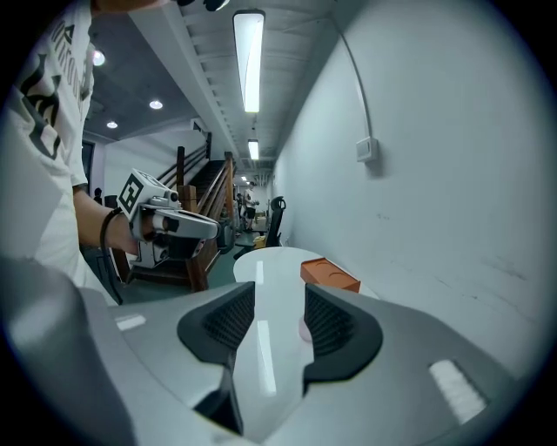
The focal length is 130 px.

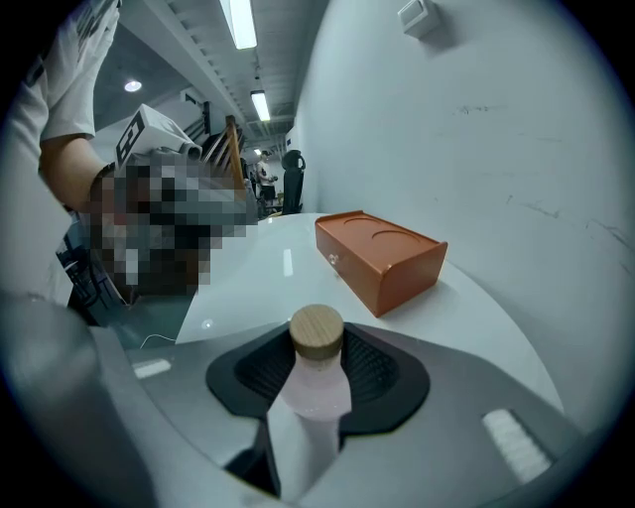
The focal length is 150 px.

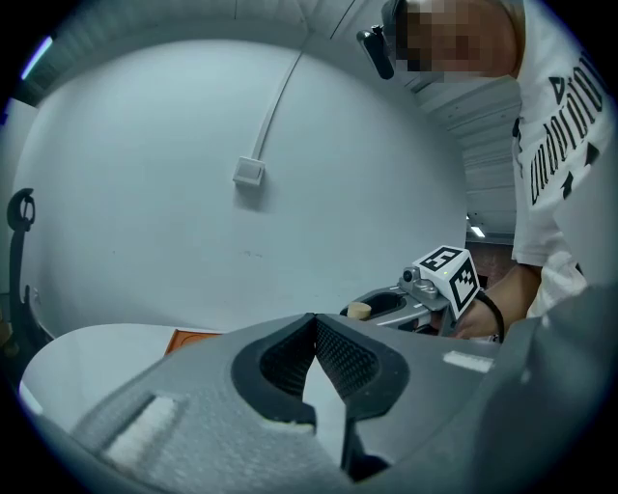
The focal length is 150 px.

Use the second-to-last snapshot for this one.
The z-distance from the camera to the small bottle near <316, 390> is 117mm.
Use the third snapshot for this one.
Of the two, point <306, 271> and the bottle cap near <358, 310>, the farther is point <306, 271>.
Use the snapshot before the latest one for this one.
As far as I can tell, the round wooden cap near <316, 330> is 82mm from the camera.
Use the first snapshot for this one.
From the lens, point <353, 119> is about 528mm away.
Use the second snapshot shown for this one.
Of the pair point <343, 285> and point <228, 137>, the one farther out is point <228, 137>.
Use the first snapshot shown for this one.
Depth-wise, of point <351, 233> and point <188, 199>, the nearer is point <351, 233>.
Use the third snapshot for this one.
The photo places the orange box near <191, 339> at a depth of 304mm.
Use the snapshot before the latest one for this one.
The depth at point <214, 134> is 3611mm.
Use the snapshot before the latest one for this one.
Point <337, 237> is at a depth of 277mm.
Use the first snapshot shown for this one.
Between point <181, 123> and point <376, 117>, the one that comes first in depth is point <376, 117>.
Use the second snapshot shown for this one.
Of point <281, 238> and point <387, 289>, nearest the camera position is point <387, 289>.
